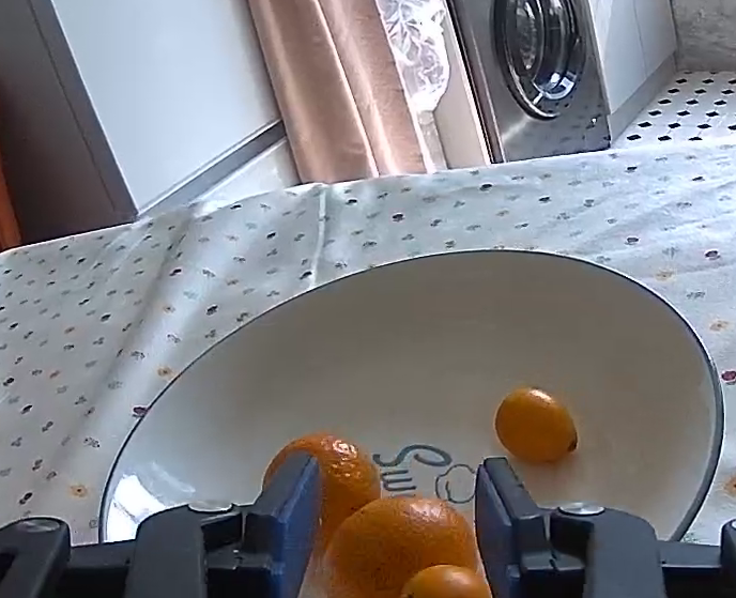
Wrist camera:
range to the point at (613, 185) - 16 inches
range to the point at (227, 543) - 4 inches
range to the point at (122, 21) - 40 inches
range to the point at (526, 117) - 69 inches
range to the point at (151, 255) - 21 inches
range to the point at (458, 277) - 12 inches
distance from camera to the point at (292, 388) - 12 inches
